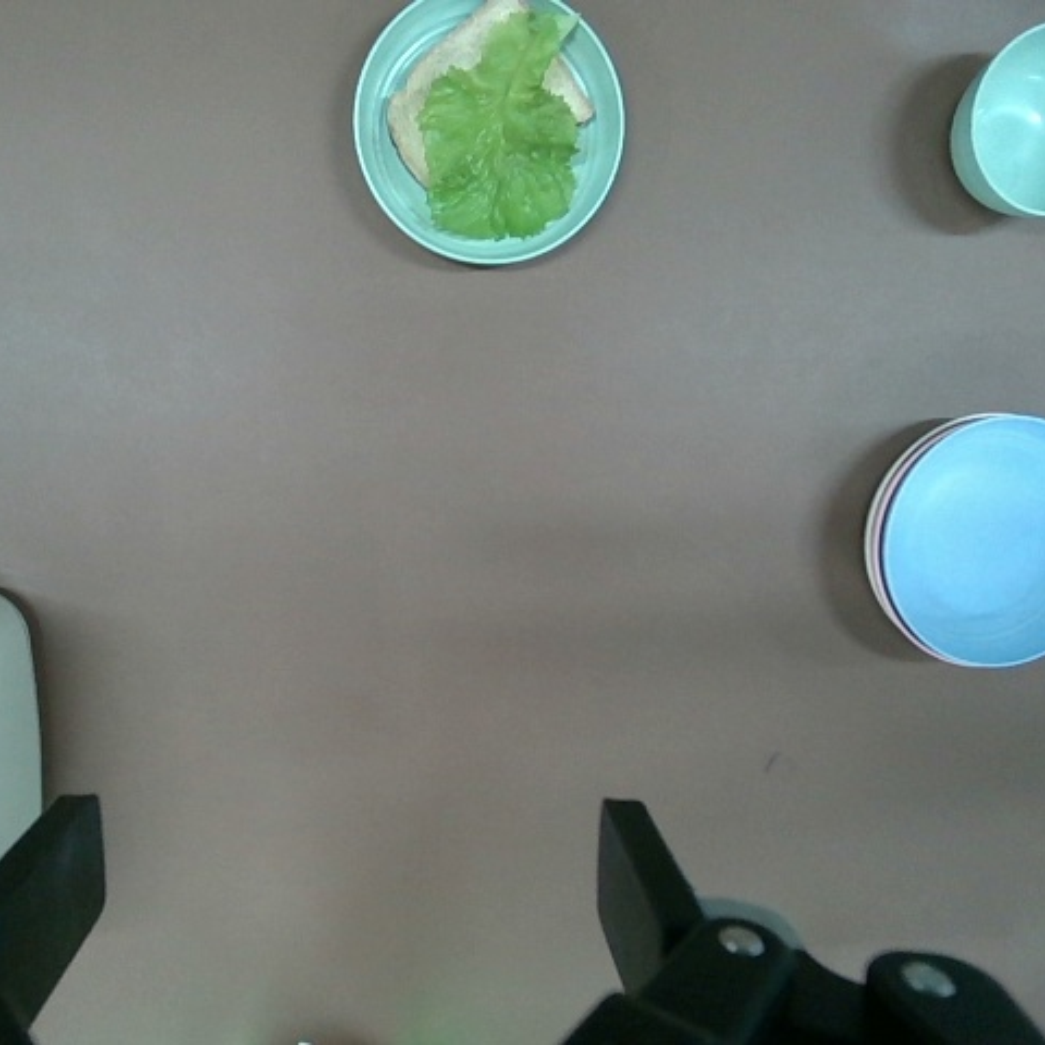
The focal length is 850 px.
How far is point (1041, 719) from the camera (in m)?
0.720
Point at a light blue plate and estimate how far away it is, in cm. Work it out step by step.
Pixel: (989, 523)
Edges: (987, 419), (987, 665)
Size in pixels = 665 − 419 = 246 px
Actual size ≈ 19.7 cm
Distance from the camera = focal length × actual size ÷ size in pixels = 850 × 19.7 ÷ 246 = 68.1 cm
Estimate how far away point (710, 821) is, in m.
0.713
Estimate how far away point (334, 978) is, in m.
0.710
